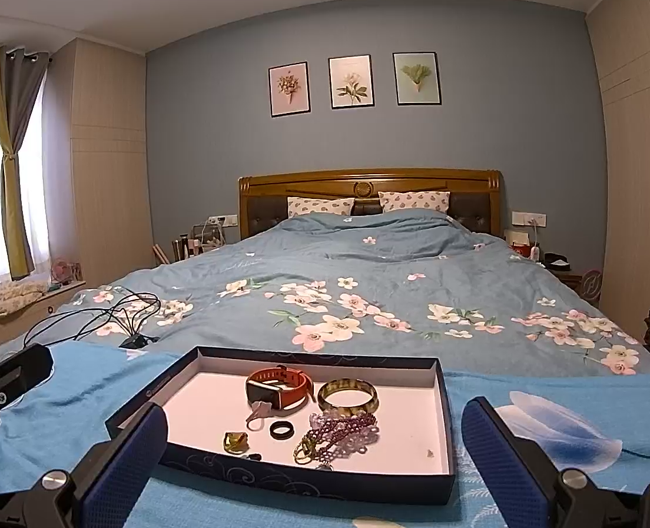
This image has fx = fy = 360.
Input: Is it the surface at column 245, row 110 or the surface at column 393, row 423 that's closer to the camera?
Output: the surface at column 393, row 423
Input: If I drew a straight line from the surface at column 426, row 409 to the surface at column 161, row 260, how long would it be? In m, please.
Output: about 3.02 m
Input: I need the actual distance from the surface at column 245, row 110 to the surface at column 393, row 423, not the on-screen one. In m, please.
Output: about 2.65 m
Input: What is the true 3D distance from the surface at column 315, row 30 to the surface at column 55, row 112? In m, please.
Output: about 2.04 m
Input: Which sits in front relative to the camera, the surface at column 441, row 463 or the surface at column 161, row 260?
Output: the surface at column 441, row 463
Input: depth from camera for the surface at column 315, row 30
In m, please.
Output: about 2.27 m
Input: What depth does the camera see the surface at column 426, row 409 at? In m, please.
Output: about 0.33 m
